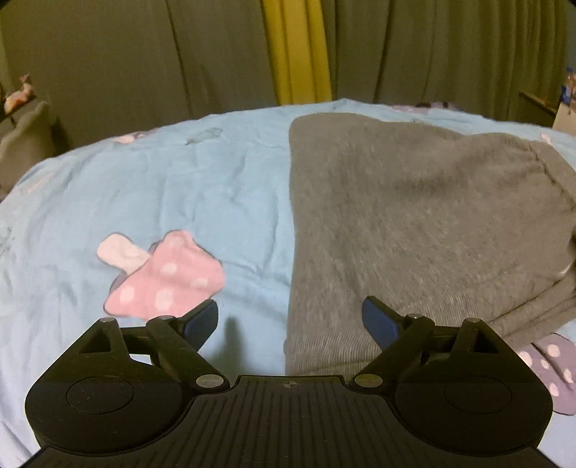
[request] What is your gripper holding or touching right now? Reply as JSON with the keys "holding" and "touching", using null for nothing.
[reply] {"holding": null, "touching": "grey-brown fabric"}
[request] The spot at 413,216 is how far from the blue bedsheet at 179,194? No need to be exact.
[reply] Roughly 27 cm
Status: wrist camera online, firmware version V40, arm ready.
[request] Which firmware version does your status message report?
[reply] Version V40
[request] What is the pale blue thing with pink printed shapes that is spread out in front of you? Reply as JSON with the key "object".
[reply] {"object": "bedsheet"}
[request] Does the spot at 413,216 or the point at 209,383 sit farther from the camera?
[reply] The spot at 413,216
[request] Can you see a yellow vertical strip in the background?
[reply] Yes, there is a yellow vertical strip in the background.
